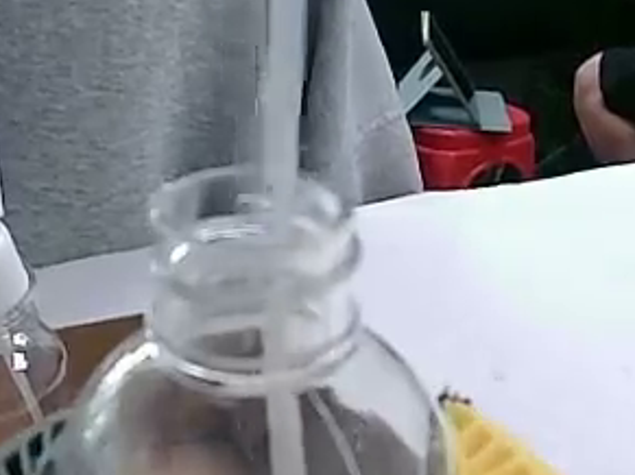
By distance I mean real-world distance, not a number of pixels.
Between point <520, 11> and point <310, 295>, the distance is 1.90 m.
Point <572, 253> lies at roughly 0.63 m from the camera.
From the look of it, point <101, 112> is 0.56 m from the camera.
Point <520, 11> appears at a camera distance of 1.91 m.
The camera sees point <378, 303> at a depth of 0.57 m.
